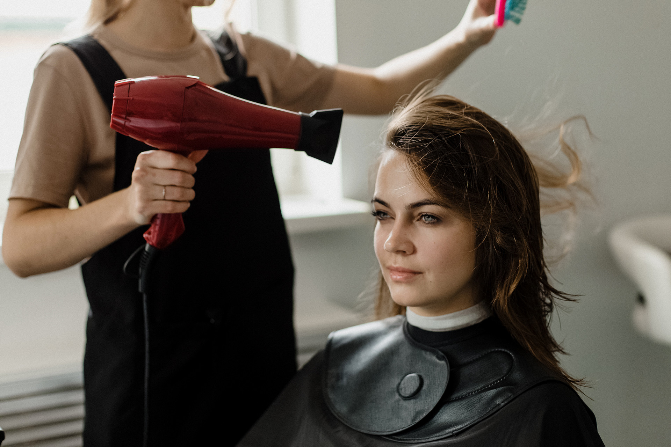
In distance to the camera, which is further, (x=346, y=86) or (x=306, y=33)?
(x=306, y=33)

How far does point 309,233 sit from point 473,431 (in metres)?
0.95

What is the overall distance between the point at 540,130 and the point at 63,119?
2.72 feet

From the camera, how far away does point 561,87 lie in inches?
40.8

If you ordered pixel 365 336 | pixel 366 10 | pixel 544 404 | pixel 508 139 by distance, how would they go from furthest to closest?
pixel 366 10 > pixel 365 336 > pixel 508 139 > pixel 544 404

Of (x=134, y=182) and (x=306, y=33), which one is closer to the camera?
(x=134, y=182)

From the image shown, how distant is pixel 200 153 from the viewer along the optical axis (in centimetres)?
83

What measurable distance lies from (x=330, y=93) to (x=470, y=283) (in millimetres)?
528

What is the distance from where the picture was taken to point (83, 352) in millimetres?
1424

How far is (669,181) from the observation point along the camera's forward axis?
0.83 m

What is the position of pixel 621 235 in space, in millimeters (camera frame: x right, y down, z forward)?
(480, 20, 1005)

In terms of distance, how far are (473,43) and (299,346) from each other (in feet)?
2.82

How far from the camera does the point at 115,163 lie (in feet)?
3.20

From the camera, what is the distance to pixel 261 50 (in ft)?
3.85

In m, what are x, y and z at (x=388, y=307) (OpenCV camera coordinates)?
(0.10, 0.16, 1.18)

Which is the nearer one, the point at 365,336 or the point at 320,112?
the point at 320,112

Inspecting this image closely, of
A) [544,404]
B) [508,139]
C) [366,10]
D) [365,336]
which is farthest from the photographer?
[366,10]

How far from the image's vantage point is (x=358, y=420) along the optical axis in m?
0.94

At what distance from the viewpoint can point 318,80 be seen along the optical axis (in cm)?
122

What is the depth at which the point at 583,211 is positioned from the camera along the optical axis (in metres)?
1.17

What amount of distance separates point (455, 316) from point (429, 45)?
564mm

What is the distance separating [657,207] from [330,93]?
2.15ft

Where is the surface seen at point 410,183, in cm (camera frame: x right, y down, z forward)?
(11, -6, 89)
